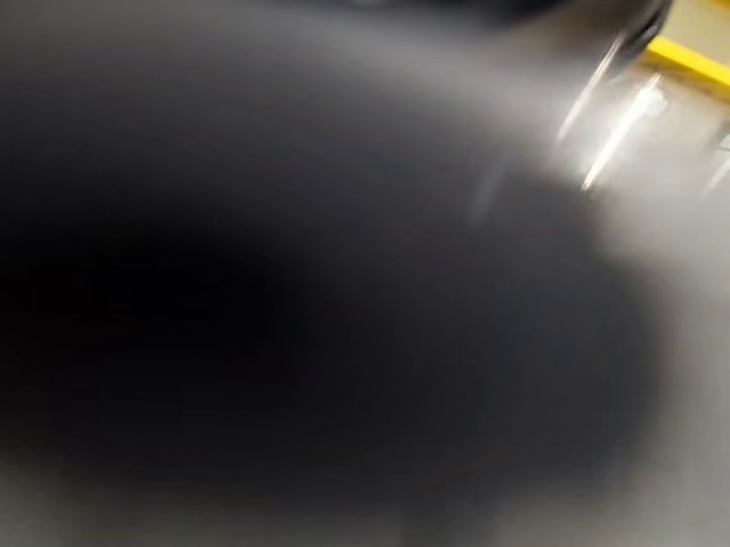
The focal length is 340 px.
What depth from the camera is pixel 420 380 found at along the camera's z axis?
60mm

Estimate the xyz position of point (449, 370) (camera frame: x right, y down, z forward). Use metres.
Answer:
(0.016, 0.016, 0.062)

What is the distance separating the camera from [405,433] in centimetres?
5.6

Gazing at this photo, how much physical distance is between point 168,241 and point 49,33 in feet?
0.22

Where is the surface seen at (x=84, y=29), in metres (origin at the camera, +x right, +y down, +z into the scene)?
(-0.071, -0.065, 0.086)

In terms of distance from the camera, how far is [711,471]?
72mm

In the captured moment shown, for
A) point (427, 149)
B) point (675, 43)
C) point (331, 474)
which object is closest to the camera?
point (331, 474)

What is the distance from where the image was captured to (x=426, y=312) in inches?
2.55

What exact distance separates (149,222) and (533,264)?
84 millimetres

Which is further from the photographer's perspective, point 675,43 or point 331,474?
point 675,43

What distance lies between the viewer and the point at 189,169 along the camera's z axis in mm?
82

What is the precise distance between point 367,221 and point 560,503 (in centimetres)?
6.7

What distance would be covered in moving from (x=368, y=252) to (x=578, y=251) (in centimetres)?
6.6

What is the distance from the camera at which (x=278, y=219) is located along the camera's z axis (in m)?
0.08

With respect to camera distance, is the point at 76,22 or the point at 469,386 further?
the point at 76,22

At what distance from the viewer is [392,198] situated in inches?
2.89

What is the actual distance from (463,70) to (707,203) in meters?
0.09

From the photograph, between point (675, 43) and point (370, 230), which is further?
point (675, 43)

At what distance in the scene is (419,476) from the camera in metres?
0.05

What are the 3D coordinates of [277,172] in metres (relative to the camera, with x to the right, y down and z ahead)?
(-0.018, -0.023, 0.071)

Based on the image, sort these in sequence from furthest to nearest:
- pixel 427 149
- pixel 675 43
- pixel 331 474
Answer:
pixel 675 43
pixel 427 149
pixel 331 474

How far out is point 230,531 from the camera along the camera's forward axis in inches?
2.67

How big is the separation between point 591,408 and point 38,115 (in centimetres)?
12.6
